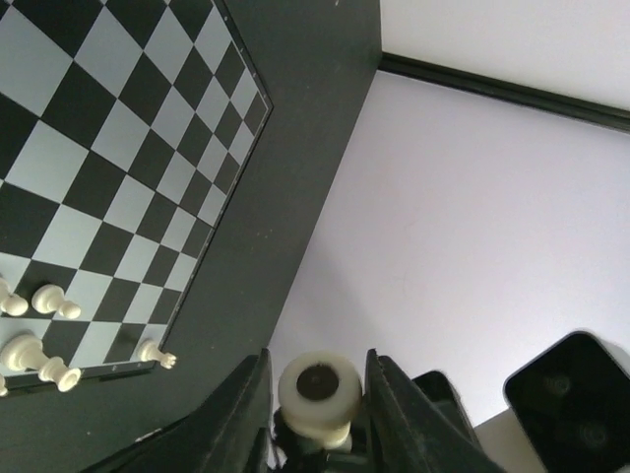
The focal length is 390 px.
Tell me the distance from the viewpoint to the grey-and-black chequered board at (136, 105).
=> 22.4 cm.
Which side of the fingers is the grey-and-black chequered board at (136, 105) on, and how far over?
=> Left 10.8 cm.
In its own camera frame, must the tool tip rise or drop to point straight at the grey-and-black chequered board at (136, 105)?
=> Up.
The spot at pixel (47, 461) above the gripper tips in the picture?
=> No.
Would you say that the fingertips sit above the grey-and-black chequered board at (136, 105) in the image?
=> No.
